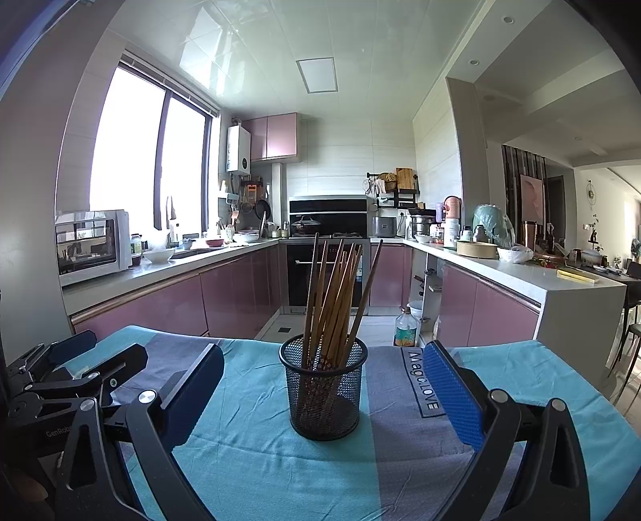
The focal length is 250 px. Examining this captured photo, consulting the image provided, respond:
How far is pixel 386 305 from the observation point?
7.929 ft

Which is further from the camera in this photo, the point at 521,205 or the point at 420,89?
the point at 521,205

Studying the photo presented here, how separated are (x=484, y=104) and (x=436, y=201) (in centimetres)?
138.6

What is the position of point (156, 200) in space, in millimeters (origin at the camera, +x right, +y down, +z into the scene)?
(-1246, -580, 1474)

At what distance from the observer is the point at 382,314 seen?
2.434m

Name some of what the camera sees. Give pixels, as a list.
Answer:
- black mesh cup (325, 393)

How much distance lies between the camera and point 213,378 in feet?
0.296

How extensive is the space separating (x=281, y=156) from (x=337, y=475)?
2.823m

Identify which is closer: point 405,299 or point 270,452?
point 270,452

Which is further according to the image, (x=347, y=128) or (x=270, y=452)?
(x=347, y=128)

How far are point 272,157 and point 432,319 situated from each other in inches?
90.80

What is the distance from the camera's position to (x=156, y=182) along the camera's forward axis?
1.445m

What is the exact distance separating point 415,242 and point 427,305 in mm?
511

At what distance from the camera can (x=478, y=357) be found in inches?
13.62

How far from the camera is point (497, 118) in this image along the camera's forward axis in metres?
1.892

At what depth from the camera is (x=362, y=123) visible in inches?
98.70

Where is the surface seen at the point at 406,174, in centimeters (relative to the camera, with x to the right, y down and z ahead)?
(97.8, -119.0, 255.1)

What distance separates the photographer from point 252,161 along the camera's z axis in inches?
100.40
